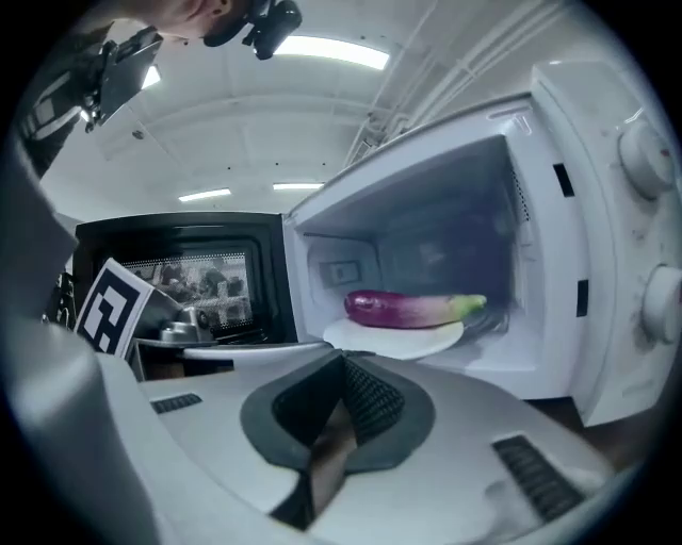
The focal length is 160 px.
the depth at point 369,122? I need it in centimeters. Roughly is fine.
205 centimeters.
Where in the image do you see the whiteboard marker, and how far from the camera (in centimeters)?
The camera can't see the whiteboard marker from here.
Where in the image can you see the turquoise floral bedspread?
I can't spot any turquoise floral bedspread.
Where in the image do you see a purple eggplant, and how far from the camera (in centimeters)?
411,308, 15 centimeters
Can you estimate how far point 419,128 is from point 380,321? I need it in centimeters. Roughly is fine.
19 centimeters.
